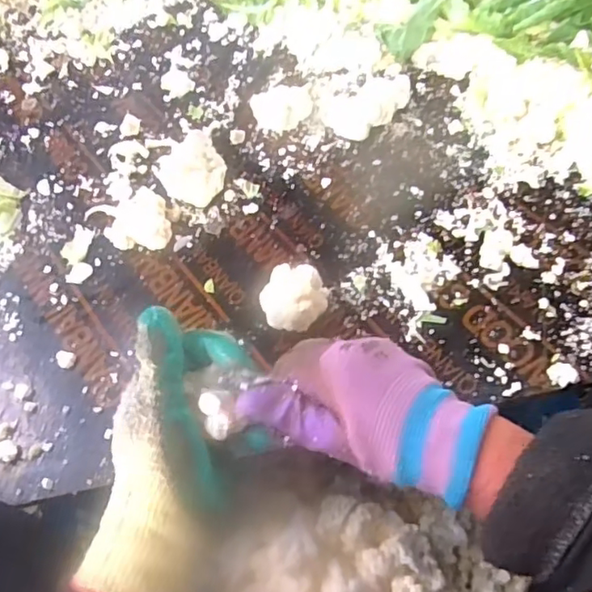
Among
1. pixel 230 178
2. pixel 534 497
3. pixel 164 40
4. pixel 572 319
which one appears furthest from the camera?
pixel 164 40

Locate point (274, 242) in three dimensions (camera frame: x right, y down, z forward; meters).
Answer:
(-0.022, -0.054, 0.591)

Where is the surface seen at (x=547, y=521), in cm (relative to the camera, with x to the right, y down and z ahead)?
(12.9, 11.5, 29.9)

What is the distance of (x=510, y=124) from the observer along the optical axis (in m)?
0.630

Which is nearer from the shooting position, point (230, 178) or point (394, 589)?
point (394, 589)

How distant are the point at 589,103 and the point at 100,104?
0.562 metres

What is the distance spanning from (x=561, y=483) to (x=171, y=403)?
0.713 feet

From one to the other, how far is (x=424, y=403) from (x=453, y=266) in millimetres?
234

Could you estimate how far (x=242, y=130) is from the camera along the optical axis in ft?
2.218

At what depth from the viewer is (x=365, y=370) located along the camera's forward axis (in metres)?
0.337

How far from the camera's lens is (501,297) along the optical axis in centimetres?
52.8

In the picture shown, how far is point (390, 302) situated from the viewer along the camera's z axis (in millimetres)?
538

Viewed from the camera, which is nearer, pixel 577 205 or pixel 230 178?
pixel 577 205

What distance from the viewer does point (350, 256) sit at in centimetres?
56.9

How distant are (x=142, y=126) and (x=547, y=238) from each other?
470 millimetres

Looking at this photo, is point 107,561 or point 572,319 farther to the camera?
point 572,319

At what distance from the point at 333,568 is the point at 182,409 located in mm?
283

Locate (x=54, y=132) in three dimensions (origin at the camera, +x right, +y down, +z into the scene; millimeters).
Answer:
(-294, -199, 711)

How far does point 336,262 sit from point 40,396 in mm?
301

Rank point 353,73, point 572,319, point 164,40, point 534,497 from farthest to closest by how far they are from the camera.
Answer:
1. point 164,40
2. point 353,73
3. point 572,319
4. point 534,497

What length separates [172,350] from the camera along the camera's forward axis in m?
0.367

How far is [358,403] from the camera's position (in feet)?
1.081

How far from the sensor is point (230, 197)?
62.4 centimetres
